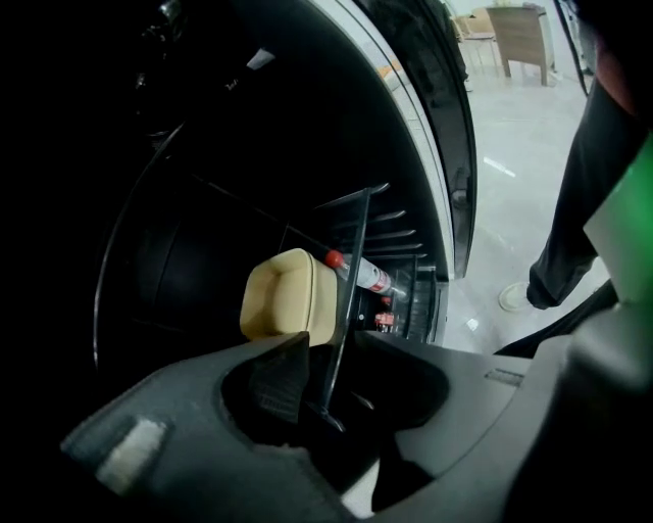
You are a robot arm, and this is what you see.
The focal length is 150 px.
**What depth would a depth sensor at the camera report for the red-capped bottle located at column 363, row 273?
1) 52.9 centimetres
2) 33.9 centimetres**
2

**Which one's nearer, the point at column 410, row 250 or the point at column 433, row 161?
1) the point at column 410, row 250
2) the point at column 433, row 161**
2

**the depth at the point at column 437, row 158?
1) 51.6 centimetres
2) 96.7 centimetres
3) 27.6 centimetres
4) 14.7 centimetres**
4

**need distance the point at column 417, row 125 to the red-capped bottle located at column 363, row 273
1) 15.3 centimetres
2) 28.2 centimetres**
2

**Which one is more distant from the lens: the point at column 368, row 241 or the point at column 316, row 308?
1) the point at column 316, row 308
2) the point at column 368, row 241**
2

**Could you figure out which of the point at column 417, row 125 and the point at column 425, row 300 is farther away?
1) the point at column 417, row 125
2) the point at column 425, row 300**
2

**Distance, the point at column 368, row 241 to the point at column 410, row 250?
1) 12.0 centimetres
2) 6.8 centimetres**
1

